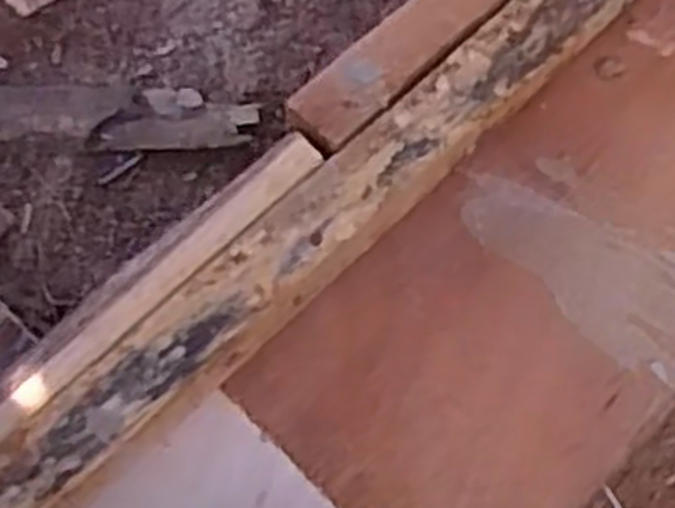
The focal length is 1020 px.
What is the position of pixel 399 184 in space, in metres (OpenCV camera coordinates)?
(0.033, -0.036, 0.536)

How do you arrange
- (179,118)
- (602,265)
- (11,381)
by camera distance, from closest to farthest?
(11,381) → (602,265) → (179,118)

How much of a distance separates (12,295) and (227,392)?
9.09 inches

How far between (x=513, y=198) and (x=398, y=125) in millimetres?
86

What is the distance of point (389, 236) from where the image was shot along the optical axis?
570 millimetres

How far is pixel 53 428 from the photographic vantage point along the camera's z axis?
0.491 metres

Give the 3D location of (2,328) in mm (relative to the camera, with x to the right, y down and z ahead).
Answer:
(-224, 50, 706)

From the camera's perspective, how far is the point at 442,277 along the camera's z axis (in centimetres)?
56.6

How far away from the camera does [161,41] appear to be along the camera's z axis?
771 mm

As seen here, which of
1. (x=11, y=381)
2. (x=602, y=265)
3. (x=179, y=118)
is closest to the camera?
(x=11, y=381)

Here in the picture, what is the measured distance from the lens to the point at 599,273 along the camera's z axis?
0.559 metres

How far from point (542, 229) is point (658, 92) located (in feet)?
0.386

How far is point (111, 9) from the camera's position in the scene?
793 millimetres

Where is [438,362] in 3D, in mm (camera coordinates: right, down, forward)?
(55, 59, 549)

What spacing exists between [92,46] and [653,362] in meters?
0.479

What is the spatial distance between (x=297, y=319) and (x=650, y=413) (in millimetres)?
195

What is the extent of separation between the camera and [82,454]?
494 mm

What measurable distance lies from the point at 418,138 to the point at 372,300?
92 mm

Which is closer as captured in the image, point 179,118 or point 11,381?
point 11,381

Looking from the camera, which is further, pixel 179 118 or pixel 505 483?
pixel 179 118

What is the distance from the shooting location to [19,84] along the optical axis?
78.4 cm

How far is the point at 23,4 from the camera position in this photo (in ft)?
2.657

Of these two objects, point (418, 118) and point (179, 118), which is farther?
point (179, 118)
